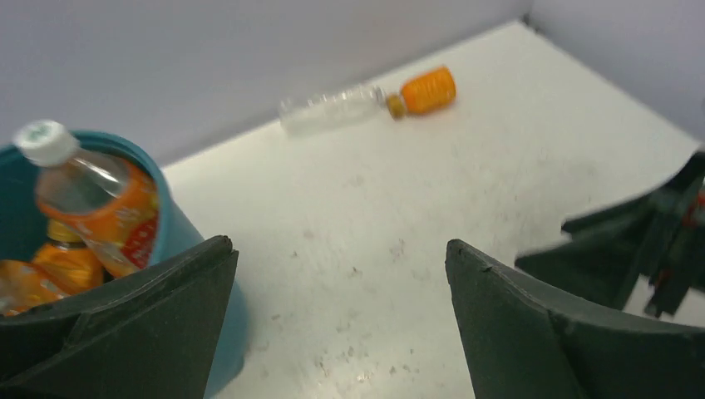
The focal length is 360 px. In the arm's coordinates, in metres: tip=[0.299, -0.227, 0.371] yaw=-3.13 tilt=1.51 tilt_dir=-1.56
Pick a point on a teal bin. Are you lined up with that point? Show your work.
Teal bin: at (22, 222)
Going straight down, the gripper lands at: (366, 388)
Error right in the picture ≈ -0.319 m
Error up in the picture ≈ 0.108 m
Picture right, in the arm's axes = (cos(yaw), sin(yaw)) = (cos(-3.13), sin(-3.13)) = (-1.000, -0.012)
Picture up, in the arm's axes = (-sin(yaw), cos(yaw)) = (0.012, -1.000)
Move = error right * picture right + error up * picture up = -0.319 * (-1.000, -0.012) + 0.108 * (0.012, -1.000) = (0.320, -0.104) m
Goal = tip + move = (0.299, -0.227) + (0.320, -0.104) = (0.619, -0.331) m
Length of the move = sqrt(0.320^2 + (-0.104)^2) = 0.336 m
Lined up (within 0.02 m)? 0.336 >= 0.02, so no
